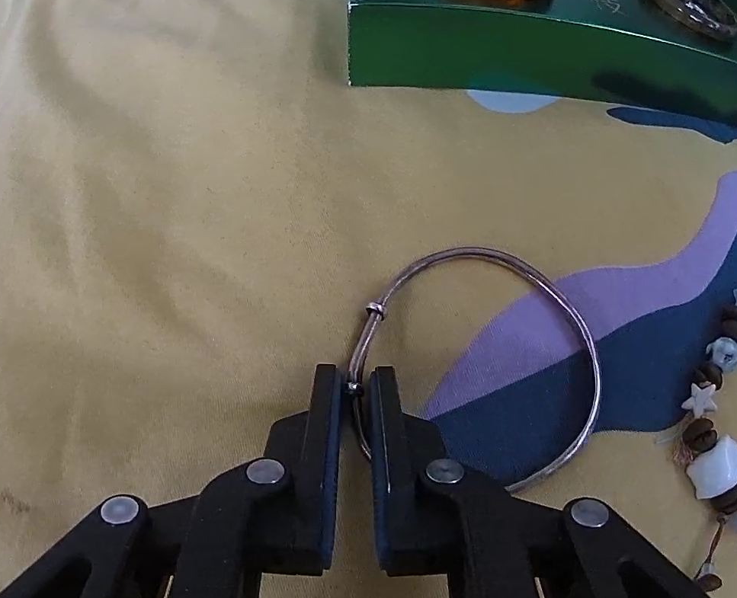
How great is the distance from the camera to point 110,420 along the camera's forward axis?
0.350 feet

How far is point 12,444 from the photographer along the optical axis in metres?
0.098

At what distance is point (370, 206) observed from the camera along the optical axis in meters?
0.136

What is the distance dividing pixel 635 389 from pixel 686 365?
0.020 metres

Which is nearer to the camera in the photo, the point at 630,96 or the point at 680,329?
the point at 680,329

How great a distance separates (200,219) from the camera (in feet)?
0.439

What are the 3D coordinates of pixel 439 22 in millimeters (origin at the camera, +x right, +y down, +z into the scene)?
(24, -90, 133)

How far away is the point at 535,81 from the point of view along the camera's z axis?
0.154 meters

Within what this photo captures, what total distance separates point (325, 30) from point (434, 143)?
0.078m

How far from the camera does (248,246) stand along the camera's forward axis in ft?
0.427

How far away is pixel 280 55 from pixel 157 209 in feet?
0.264

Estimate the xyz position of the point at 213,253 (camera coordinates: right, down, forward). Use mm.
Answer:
(-44, -13, 129)

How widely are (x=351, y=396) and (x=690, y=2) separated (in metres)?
0.330

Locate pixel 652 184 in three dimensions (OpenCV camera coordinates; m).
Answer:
(0.100, -0.038, 0.140)

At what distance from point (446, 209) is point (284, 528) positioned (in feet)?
0.325

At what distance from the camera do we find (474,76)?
153 millimetres

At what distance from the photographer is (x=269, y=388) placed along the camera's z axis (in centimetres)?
11.4

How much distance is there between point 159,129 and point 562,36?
148mm

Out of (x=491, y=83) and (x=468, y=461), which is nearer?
(x=468, y=461)

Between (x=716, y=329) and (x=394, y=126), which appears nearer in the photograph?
(x=716, y=329)

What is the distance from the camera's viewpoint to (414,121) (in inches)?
5.93
